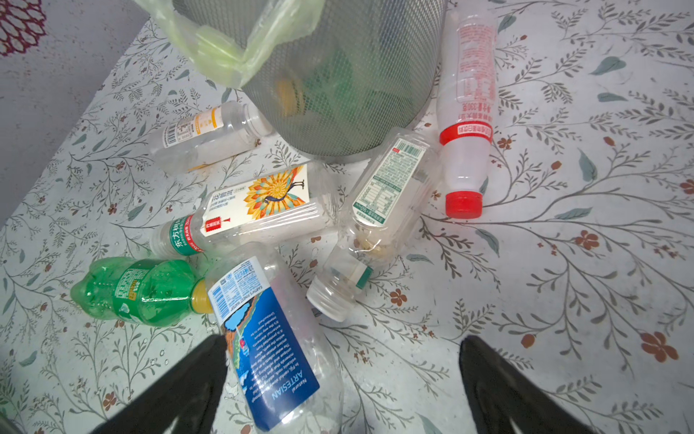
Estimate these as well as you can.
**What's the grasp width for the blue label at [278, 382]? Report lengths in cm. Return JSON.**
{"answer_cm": 4.7}

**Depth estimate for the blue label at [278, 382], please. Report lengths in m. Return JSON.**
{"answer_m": 0.161}

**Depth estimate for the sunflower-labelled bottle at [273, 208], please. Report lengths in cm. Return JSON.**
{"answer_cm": 21.1}

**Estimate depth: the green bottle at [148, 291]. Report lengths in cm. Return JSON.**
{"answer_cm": 22.1}

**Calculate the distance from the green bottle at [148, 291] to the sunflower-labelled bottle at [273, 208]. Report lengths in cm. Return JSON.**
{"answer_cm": 13.7}

